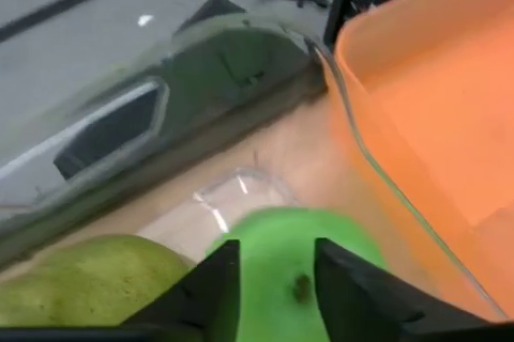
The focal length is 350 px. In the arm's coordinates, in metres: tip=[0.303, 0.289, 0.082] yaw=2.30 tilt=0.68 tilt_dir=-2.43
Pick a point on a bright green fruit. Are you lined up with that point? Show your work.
Bright green fruit: at (271, 234)
Where the gripper would land, going straight down: (273, 252)
Error right in the image: about 0.000 m
Error up in the image: about 0.006 m
Image right, in the arm's axes = (cos(yaw), sin(yaw)) = (cos(2.30), sin(2.30)) = (-0.666, 0.746)
Image up, in the arm's axes = (-sin(yaw), cos(yaw)) = (-0.746, -0.666)
Move = error right * image right + error up * image up = 0.000 * (-0.666, 0.746) + 0.006 * (-0.746, -0.666) = (-0.004, -0.004) m
Goal = tip + move = (0.303, 0.289) + (-0.004, -0.004) = (0.299, 0.285) m
Distance to move = sqrt((-0.004)^2 + (-0.004)^2) = 0.006 m
Lined up (within 0.02 m)? 0.006 < 0.02, so yes
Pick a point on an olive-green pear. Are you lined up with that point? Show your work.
Olive-green pear: at (80, 277)
Where the gripper would land, going straight down: (273, 252)
Error right in the image: about -0.068 m
Error up in the image: about -0.007 m
Image right, in the arm's axes = (cos(yaw), sin(yaw)) = (cos(2.30), sin(2.30)) = (-0.666, 0.746)
Image up, in the arm's axes = (-sin(yaw), cos(yaw)) = (-0.746, -0.666)
Move = error right * image right + error up * image up = -0.068 * (-0.666, 0.746) + (-0.007) * (-0.746, -0.666) = (0.051, -0.046) m
Goal = tip + move = (0.303, 0.289) + (0.051, -0.046) = (0.354, 0.243) m
Distance to move = sqrt(0.051^2 + (-0.046)^2) = 0.069 m
Lined up (within 0.02 m)? 0.069 >= 0.02, so no
